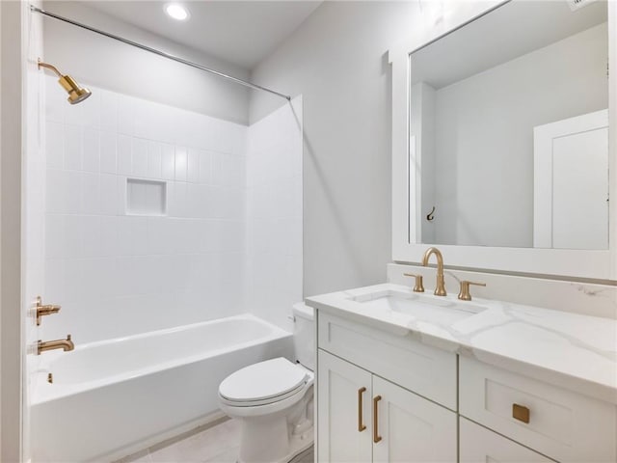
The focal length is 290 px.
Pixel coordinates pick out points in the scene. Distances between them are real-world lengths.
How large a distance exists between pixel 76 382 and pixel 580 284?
8.49 ft

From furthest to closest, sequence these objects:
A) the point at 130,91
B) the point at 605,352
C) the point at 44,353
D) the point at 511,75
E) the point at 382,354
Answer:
the point at 130,91, the point at 44,353, the point at 511,75, the point at 382,354, the point at 605,352

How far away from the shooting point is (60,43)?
6.15 feet

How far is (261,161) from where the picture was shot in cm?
252

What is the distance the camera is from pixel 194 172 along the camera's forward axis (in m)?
2.41

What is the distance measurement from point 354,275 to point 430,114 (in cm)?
91

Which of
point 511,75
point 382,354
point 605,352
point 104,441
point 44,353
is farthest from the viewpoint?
point 44,353

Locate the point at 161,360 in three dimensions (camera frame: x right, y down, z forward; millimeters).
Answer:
(-1096, 959, 2172)

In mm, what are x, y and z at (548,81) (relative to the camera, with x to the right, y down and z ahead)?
(816, -511, 993)

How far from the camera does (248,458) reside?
1.43 meters

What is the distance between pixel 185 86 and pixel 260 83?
62 centimetres

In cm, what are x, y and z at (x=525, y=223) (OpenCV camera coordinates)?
(78, -3, 105)

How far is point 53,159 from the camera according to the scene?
73.0 inches

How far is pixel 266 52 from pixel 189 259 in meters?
1.82

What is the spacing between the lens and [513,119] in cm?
108

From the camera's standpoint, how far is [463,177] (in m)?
1.23

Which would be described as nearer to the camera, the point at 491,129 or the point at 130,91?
the point at 491,129

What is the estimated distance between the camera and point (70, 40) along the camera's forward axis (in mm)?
1904

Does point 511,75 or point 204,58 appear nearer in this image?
point 511,75

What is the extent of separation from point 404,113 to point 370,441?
1336mm

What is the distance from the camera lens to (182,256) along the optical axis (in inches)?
92.7

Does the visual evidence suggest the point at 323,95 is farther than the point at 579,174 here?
Yes

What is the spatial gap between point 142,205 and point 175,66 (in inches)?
45.2
